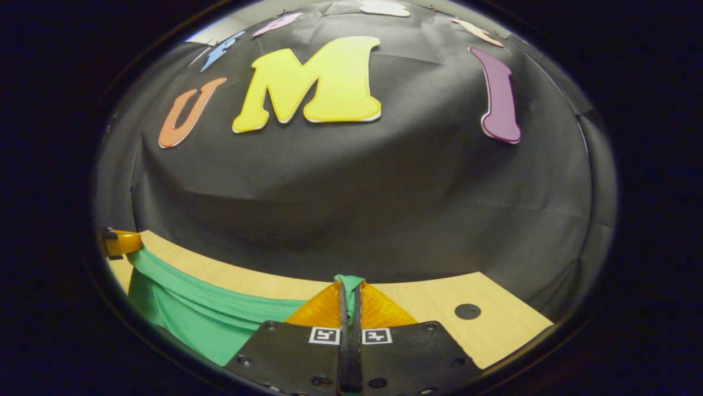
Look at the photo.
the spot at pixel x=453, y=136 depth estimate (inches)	10.7
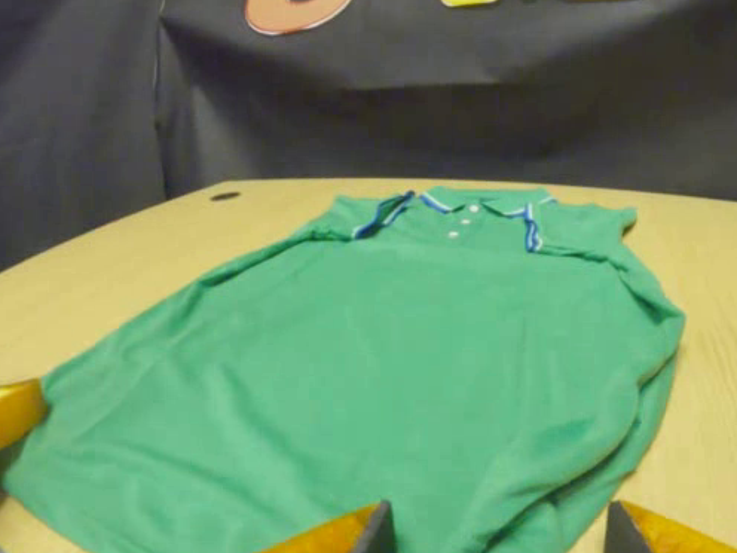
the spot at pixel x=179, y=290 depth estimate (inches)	15.6
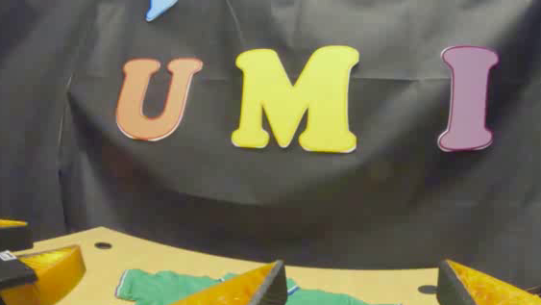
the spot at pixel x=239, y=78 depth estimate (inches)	28.2
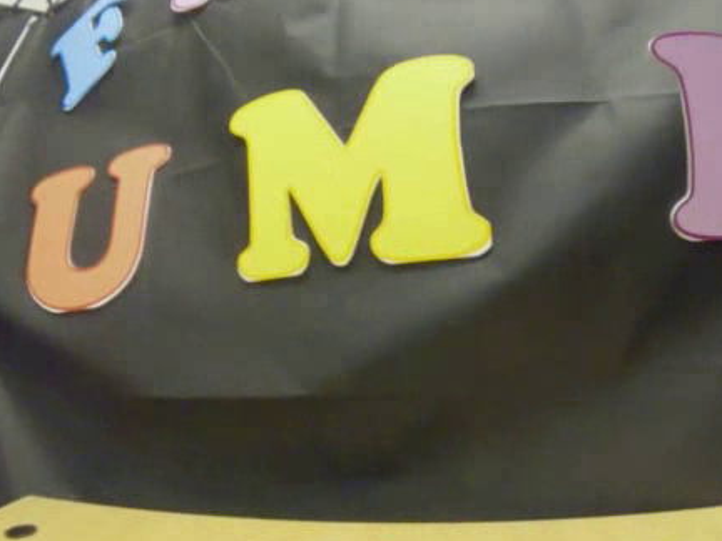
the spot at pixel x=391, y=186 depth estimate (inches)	26.0
